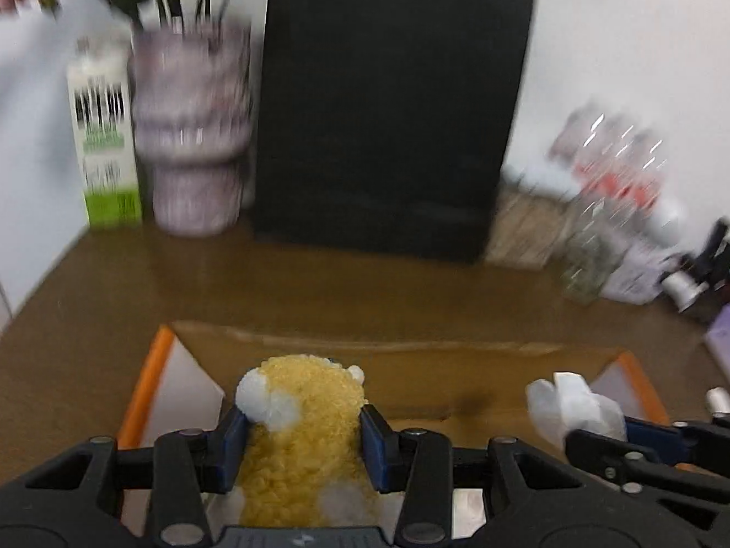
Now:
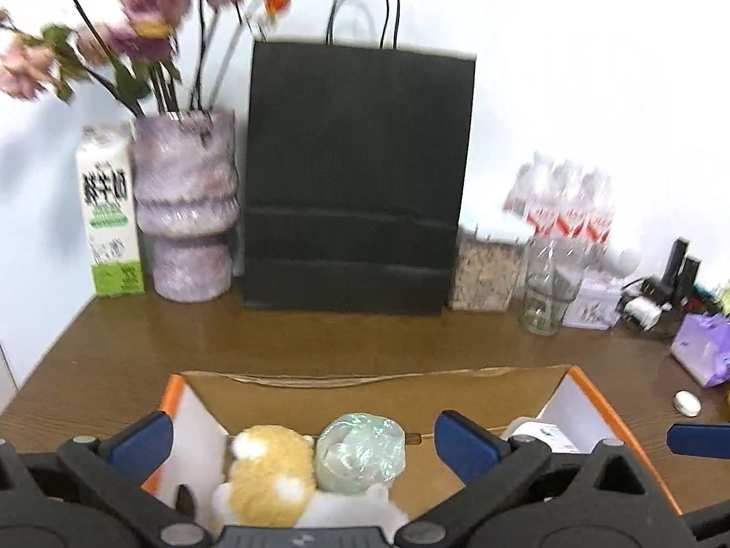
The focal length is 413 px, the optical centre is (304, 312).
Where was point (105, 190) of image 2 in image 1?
[99, 109]
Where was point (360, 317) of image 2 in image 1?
[384, 260]
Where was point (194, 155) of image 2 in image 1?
[200, 71]
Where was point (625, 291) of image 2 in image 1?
[665, 264]
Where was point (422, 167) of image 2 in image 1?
[467, 99]
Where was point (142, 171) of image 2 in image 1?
[141, 88]
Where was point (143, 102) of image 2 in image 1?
[142, 10]
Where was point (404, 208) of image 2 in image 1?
[444, 143]
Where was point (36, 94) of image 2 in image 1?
[15, 6]
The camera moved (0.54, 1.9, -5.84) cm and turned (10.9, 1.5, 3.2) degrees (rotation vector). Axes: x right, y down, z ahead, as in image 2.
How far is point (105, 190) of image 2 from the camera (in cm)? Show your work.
Same point in image 1: (99, 109)
Lens distortion: too large to triangulate
Estimated depth ~ 46.6 cm
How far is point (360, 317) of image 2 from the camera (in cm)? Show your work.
Same point in image 1: (384, 260)
Lens distortion: small
With the camera's turn undone = (384, 260) rotated by (-10.9, -1.5, -3.2) degrees = (372, 335)
Disparity in y = 335 - 317 = 18 px
Pixels from centre = 335 - 312 = 23 px
Depth = (focal length * move down - pixels from centre * move ahead) / disparity = (413 * 1.9 - 23 * (-5.84)) / 18 = (784.7 - (-134.32)) / 18 = 919.02 / 18 = 51.1 cm
